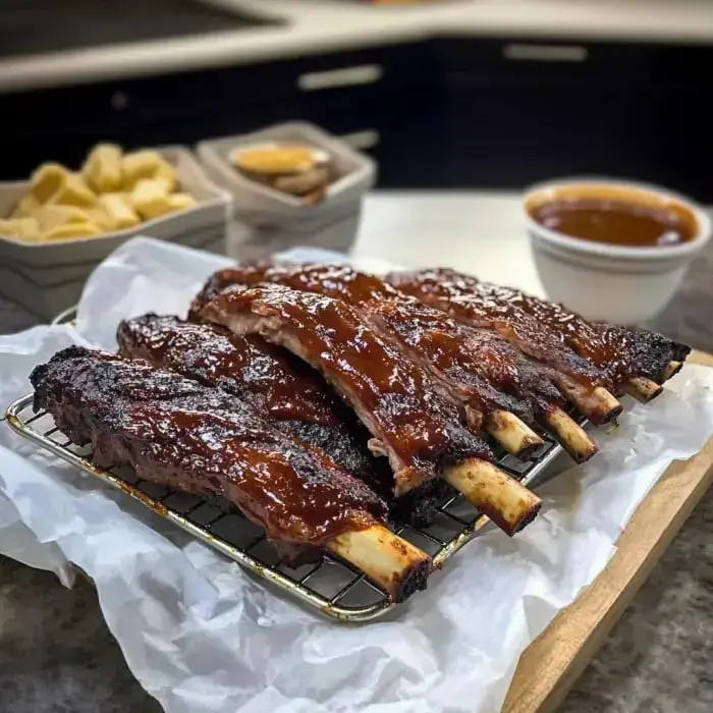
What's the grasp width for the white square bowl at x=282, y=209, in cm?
Just about 9.2cm.

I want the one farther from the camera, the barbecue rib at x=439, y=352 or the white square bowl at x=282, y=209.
The white square bowl is further.

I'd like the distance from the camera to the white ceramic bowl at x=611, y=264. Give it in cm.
Around 74.3cm.

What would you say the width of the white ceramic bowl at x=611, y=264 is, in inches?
About 3.4in, judging by the image.

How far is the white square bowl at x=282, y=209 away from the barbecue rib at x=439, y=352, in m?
About 0.243m.

